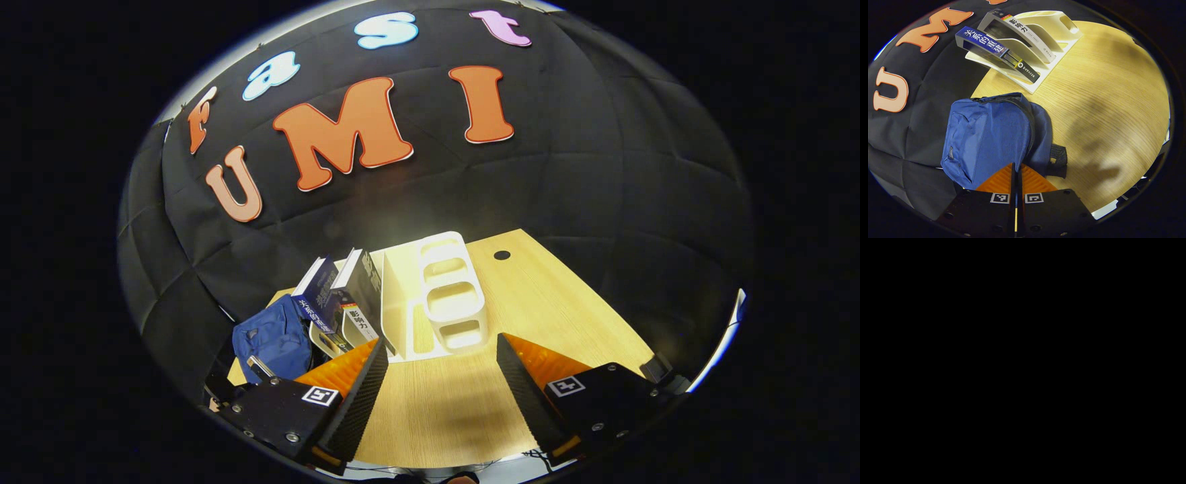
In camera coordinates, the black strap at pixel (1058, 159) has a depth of 17 cm.
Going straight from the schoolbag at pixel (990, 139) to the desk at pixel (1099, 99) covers 24 cm.
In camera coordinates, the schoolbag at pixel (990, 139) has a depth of 21 cm.
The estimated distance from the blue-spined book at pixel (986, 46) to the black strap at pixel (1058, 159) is 28 cm.
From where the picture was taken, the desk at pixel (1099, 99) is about 17 cm away.
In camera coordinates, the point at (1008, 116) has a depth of 20 cm.
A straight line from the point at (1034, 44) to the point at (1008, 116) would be 21 cm long.
